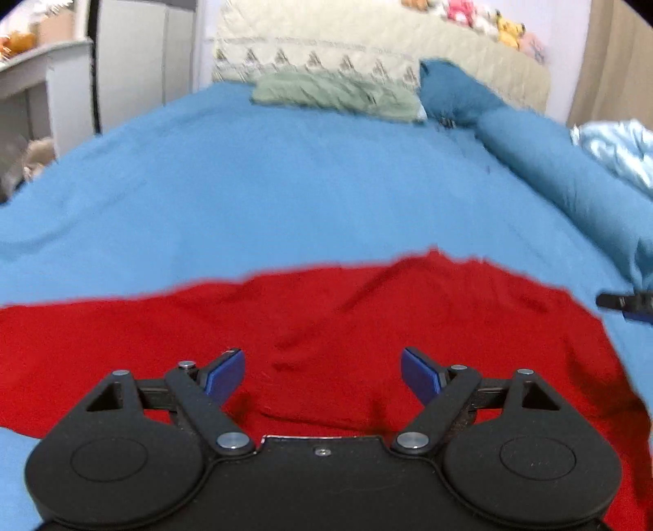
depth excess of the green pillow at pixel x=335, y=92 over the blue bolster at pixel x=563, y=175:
37.9 centimetres
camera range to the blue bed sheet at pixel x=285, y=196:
41.2 centimetres
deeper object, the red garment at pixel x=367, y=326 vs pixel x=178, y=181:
pixel x=178, y=181
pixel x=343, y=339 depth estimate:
23.6 centimetres
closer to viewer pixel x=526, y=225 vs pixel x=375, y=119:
pixel x=526, y=225
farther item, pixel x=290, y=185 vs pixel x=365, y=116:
pixel x=365, y=116
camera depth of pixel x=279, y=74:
96.2 centimetres
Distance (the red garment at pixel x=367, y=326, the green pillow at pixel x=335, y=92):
97.0 centimetres
